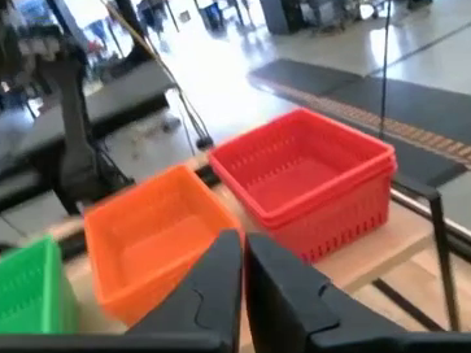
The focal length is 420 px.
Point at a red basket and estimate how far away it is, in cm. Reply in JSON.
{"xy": [305, 169], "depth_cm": 44.4}
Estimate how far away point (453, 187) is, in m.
1.836
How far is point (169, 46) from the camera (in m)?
4.738
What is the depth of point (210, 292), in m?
0.070
